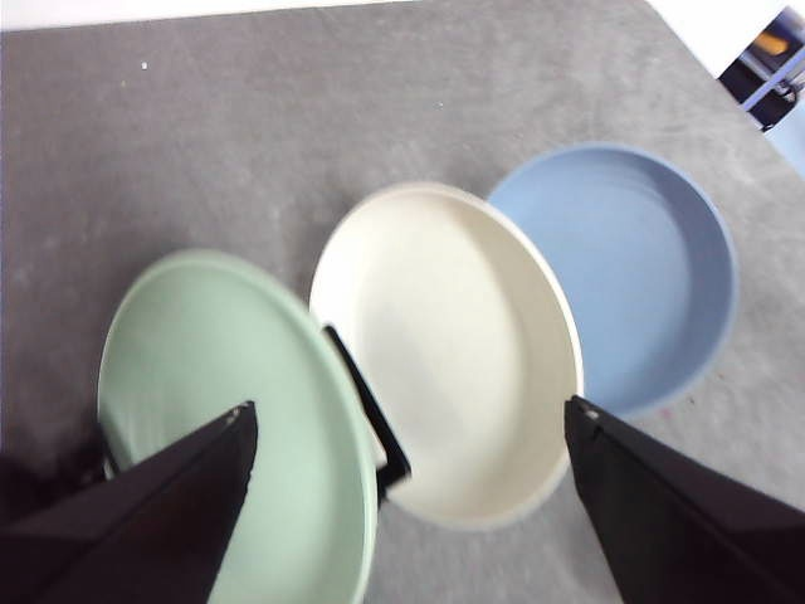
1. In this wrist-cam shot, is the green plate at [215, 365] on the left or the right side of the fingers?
Left.
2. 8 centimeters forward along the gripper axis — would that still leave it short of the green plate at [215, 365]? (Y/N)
Y.
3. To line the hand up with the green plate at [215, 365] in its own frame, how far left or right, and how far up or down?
Left 10.1 centimeters; down 6.2 centimeters.
